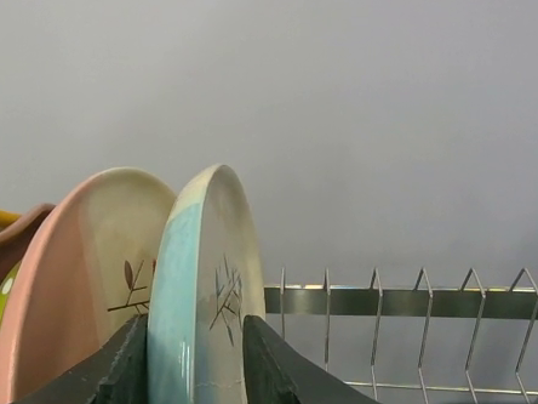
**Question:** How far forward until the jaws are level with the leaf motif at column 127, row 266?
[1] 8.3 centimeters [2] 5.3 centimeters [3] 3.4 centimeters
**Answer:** 2

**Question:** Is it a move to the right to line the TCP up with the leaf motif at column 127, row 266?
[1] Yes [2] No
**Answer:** 2

